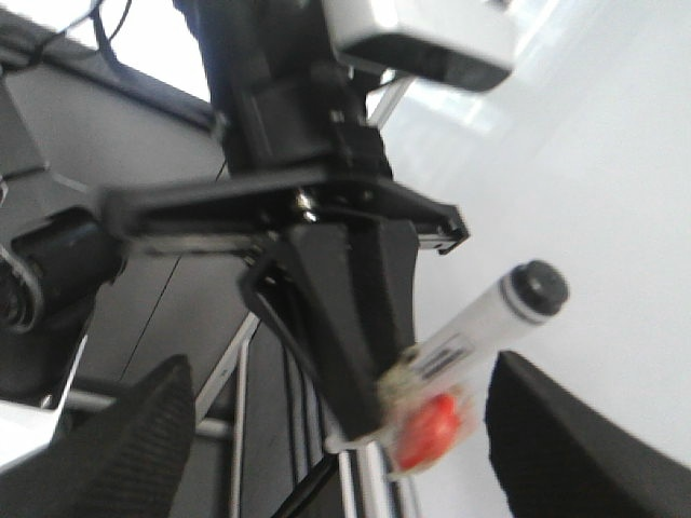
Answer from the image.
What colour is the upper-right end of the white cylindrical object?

Black

Does the spot @ (432, 423) appear closer to the camera than the spot at pixel (202, 403) in this picture?

Yes.

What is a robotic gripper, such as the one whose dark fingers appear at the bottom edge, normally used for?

Grasping and holding objects

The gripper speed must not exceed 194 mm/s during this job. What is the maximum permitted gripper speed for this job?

194 mm/s

Ranking the spot at pixel (662, 346) and the spot at pixel (72, 207) by distance from the camera, which comes out farther?

The spot at pixel (72, 207).

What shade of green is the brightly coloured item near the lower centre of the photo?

The brightly coloured item is red, not green.

